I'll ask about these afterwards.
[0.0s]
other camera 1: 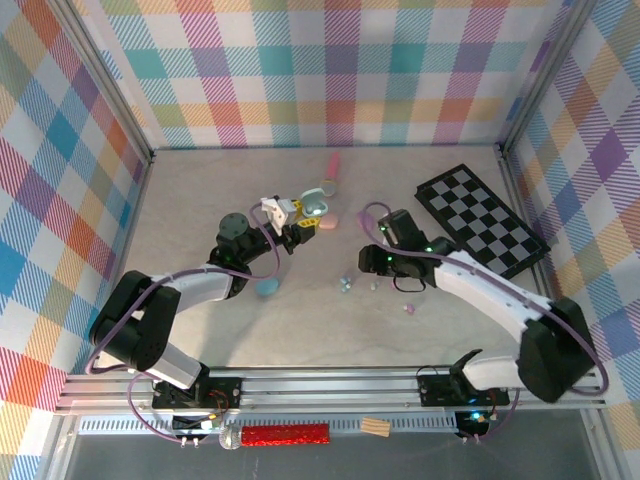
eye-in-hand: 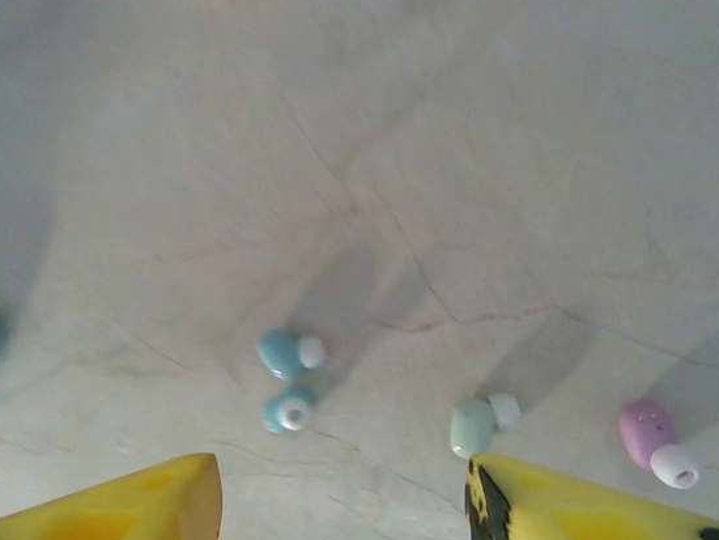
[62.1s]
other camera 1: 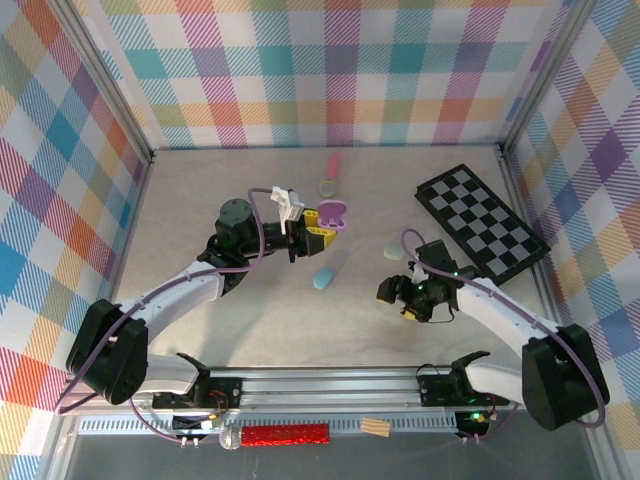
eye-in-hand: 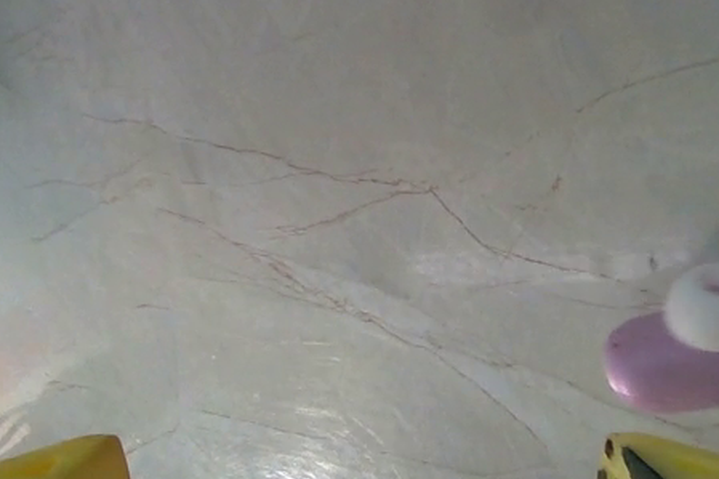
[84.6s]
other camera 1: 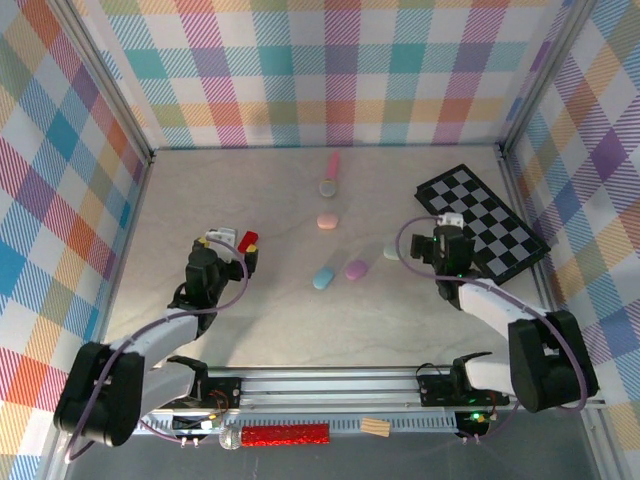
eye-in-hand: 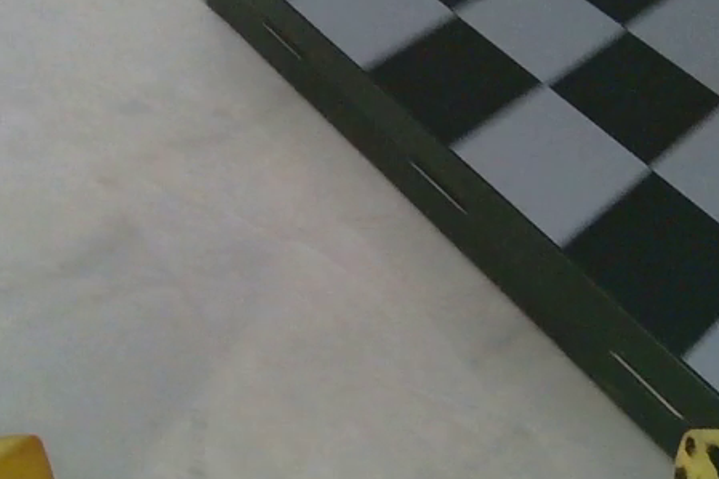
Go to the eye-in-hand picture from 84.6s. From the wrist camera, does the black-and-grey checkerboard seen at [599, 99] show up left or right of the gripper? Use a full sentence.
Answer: Horizontally, the black-and-grey checkerboard seen at [599, 99] is offset from the gripper to the right.
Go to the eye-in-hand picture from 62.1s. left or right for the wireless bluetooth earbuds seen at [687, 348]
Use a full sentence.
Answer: The wireless bluetooth earbuds seen at [687, 348] are positioned to the gripper's right.
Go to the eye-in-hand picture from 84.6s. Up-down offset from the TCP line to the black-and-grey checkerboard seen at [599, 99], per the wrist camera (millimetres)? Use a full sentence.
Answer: In the gripper frame, the black-and-grey checkerboard seen at [599, 99]'s up/down displacement from the approach line is 24 mm up.
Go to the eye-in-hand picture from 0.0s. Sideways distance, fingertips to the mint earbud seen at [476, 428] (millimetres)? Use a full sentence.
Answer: The lateral offset of the mint earbud seen at [476, 428] from the gripper fingertips is 50 mm to the right.
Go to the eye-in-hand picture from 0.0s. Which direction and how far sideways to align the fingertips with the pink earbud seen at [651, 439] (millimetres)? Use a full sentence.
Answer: Lining my fingers up with the pink earbud seen at [651, 439] takes a sideways move of 97 mm to the right.
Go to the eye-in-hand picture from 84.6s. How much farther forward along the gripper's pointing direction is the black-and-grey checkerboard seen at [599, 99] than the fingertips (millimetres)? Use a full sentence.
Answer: Depth-wise, along the approach, the black-and-grey checkerboard seen at [599, 99] lies in front of the fingers by 120 mm.
